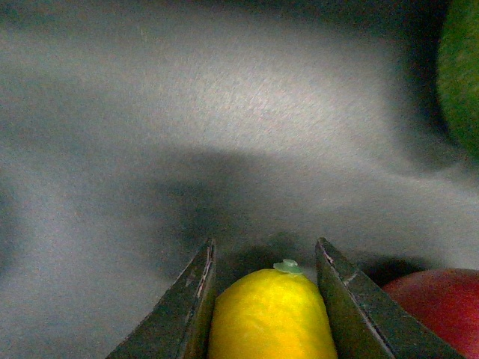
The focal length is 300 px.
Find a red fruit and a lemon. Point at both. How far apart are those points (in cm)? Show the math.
Red fruit: at (441, 297), depth ~ 8.9 cm
Lemon: at (270, 315), depth ~ 7.6 cm
Difference across the image ~ 5.3 cm
Depth difference = 8.9 - 7.6 = 1.3 cm
Distance = sqrt(difference across the image**2 + depth difference**2) = sqrt(5.3**2 + 1.3**2) = 5.5 cm
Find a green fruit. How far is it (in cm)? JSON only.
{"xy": [458, 61], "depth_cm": 9.4}
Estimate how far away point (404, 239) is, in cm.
13.1
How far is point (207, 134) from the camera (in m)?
0.128
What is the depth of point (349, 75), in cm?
12.6
